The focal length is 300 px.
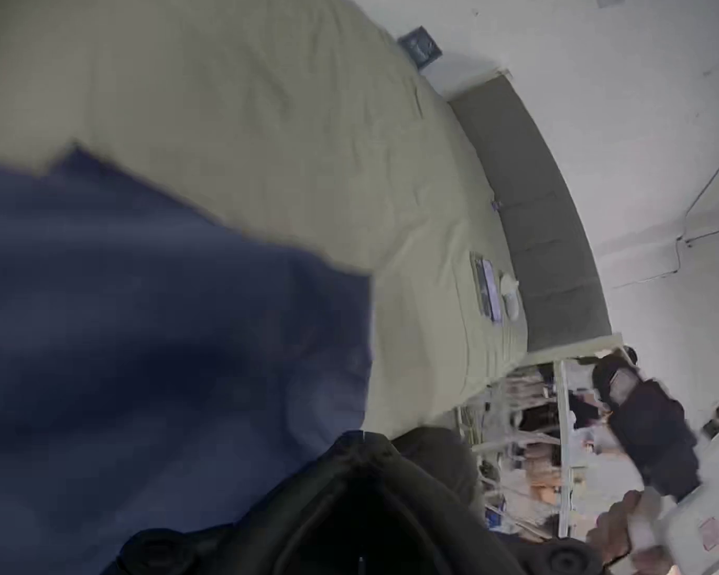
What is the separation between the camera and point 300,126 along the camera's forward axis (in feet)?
0.823

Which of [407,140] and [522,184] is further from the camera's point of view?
[522,184]

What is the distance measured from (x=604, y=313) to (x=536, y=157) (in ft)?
1.892

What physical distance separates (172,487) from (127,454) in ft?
0.083

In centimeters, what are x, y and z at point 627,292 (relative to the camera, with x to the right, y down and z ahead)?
(351.6, -1.7, 286.3)

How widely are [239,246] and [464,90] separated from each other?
53.43 inches

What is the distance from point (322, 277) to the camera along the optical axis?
0.734 ft

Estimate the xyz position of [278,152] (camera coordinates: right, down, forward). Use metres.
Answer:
(-0.065, -0.109, 0.219)

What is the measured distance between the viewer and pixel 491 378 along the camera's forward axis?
56.0cm

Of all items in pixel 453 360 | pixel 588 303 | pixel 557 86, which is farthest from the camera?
pixel 557 86

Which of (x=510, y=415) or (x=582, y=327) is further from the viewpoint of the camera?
(x=510, y=415)

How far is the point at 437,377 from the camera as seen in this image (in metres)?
0.356

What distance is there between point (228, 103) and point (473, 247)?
0.570 meters

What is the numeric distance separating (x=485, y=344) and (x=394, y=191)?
1.163 feet

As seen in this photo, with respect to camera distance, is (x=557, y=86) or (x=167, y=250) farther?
(x=557, y=86)

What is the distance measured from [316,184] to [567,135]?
196.7 centimetres

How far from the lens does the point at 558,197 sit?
810 mm

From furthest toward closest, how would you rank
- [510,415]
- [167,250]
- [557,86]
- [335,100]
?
[510,415] → [557,86] → [335,100] → [167,250]

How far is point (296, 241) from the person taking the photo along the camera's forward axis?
0.698 feet

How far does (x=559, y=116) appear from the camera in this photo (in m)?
1.272

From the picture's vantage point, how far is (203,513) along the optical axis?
0.098m

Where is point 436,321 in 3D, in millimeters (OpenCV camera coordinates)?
(101, 44, 380)

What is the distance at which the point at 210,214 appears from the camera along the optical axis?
0.159 meters
